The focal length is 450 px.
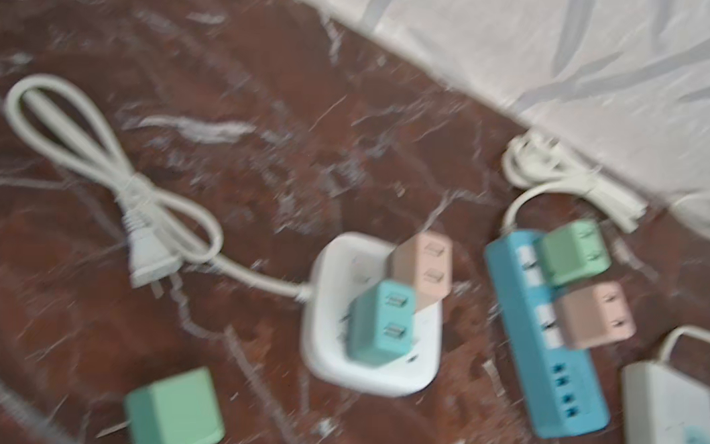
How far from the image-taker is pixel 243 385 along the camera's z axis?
11.45 inches

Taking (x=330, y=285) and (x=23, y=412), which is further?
(x=330, y=285)

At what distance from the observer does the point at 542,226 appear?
1.584 feet

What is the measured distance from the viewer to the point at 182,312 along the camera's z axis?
0.293 meters

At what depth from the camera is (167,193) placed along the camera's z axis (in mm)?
298

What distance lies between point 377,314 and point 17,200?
0.782 ft

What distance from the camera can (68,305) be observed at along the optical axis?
0.865 feet

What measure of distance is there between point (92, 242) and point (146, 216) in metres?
0.038

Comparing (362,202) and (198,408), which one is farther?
(362,202)

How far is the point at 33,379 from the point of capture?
0.791ft

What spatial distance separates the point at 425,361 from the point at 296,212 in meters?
0.144

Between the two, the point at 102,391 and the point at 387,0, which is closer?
the point at 102,391

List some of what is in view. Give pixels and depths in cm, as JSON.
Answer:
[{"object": "green plug", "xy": [175, 418], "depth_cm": 24.2}]

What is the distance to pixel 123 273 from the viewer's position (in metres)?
0.286

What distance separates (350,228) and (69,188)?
0.686 feet

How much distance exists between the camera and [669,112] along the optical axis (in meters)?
0.546

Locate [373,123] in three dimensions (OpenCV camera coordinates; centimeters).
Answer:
(1.5, -8.8, 43.8)

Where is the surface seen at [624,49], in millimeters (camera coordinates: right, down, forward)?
(277, -166, 497)
